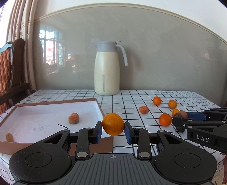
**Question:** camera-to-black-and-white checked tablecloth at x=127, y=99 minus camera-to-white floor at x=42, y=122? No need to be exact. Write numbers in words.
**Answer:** Twenty-one centimetres

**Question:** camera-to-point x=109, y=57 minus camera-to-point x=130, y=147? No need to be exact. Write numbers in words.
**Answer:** Twenty-six centimetres

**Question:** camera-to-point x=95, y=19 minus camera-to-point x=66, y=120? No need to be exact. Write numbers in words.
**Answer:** Twenty-one centimetres

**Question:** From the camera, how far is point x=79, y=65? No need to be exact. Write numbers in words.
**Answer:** Sixty-three centimetres

